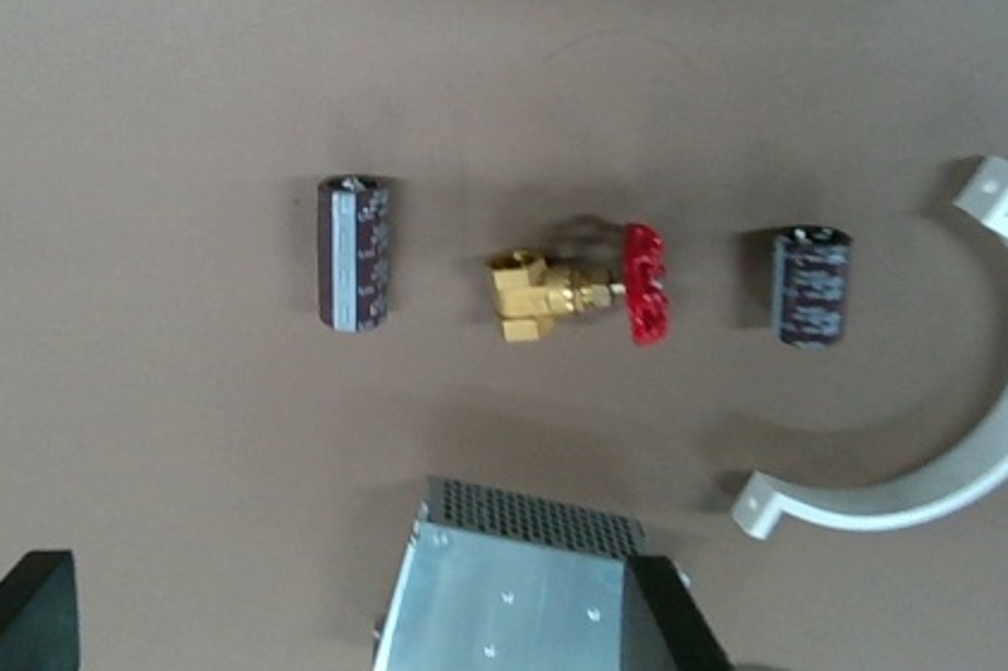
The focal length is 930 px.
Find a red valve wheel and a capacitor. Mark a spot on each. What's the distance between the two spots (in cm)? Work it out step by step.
Red valve wheel: pixel (641, 247), depth ≈ 37.6 cm
Capacitor: pixel (810, 256), depth ≈ 38.4 cm
Gap across the image ≈ 7.3 cm
Depth gap = 38.4 - 37.6 = 0.8 cm
Straight-line distance = sqrt(gap across the image^2 + depth gap^2) = sqrt(7.3^2 + 0.8^2) = 7.3 cm
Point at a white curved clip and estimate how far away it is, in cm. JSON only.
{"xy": [1006, 438], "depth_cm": 42.1}
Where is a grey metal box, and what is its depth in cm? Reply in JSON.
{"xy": [507, 593], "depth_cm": 43.1}
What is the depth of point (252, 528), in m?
0.47
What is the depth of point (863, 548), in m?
0.47
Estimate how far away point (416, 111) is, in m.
0.39
